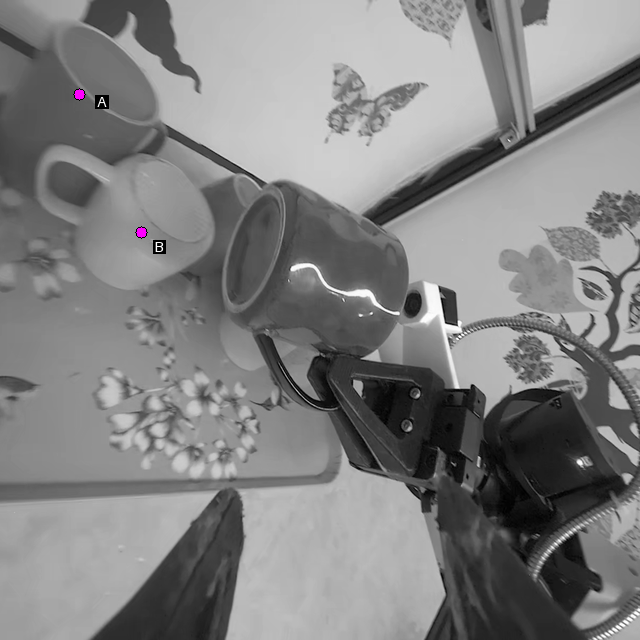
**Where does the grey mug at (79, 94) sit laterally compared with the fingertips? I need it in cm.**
Measured sideways from the fingers, the position of the grey mug at (79, 94) is 17.3 cm left.

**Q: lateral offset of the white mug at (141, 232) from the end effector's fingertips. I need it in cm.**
Laterally, the white mug at (141, 232) lies away from the gripper tips by 15.2 cm left.

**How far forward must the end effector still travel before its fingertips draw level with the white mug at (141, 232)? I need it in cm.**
Counting only the direction the gripper points, the white mug at (141, 232) is ahead of the jaw tips by 21.2 cm.

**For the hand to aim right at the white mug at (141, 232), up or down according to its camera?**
As shown by the wrist cam, the gripper reaches the white mug at (141, 232) in aim by moving up.

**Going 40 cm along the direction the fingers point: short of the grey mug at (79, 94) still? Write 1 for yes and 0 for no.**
0

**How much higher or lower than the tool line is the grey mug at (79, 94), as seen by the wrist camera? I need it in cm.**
In the tool frame, the up-or-down offset from the tool line to the grey mug at (79, 94) is 10.0 cm up.

